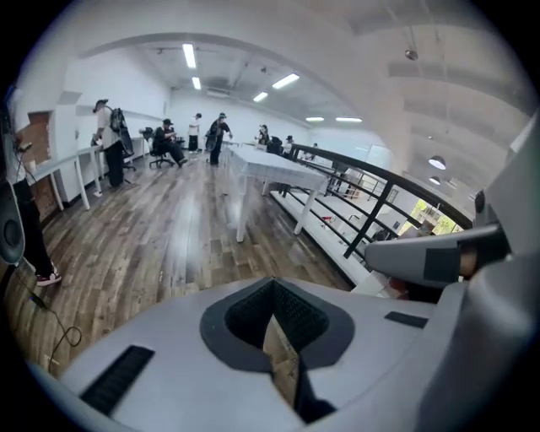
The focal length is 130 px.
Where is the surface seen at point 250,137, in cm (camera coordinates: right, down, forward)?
(-114.7, -391.7, 581.6)

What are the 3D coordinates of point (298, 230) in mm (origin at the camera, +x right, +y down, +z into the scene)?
(305, 183, 1518)

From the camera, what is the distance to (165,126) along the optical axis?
7.184 ft

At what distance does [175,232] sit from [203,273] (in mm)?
569

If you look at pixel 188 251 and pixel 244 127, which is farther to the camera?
pixel 244 127

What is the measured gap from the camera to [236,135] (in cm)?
553.3

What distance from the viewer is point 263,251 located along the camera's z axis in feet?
3.868

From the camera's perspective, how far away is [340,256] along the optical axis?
3.997ft

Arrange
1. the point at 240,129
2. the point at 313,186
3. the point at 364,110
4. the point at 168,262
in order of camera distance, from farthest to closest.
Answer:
the point at 240,129, the point at 364,110, the point at 313,186, the point at 168,262

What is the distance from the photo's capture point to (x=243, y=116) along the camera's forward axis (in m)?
5.207

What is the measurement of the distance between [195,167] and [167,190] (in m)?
1.596

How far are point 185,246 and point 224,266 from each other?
15.87 inches

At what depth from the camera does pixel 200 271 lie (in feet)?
2.754

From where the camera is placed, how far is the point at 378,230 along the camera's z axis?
573.5 centimetres

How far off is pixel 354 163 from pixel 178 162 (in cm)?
384.8

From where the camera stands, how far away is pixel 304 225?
5.275ft

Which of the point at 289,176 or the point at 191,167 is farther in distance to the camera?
the point at 191,167

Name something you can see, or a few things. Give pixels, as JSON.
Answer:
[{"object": "black railing", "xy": [375, 198]}]
